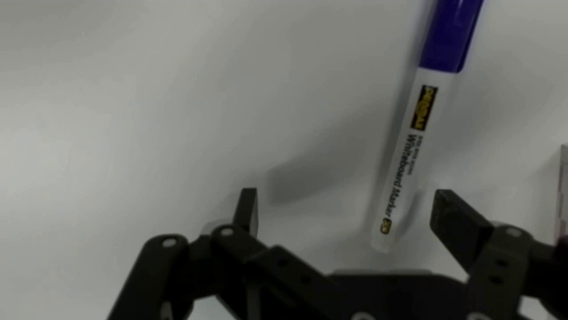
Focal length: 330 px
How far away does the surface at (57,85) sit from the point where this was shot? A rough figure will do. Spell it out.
One hundred forty-four millimetres.
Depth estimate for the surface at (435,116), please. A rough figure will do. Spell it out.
One hundred forty-one millimetres.
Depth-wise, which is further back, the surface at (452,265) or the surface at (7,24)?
The surface at (452,265).
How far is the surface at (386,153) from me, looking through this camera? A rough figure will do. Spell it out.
One hundred sixty-four millimetres.
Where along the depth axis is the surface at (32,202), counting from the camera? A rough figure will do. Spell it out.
One hundred sixty-six millimetres.
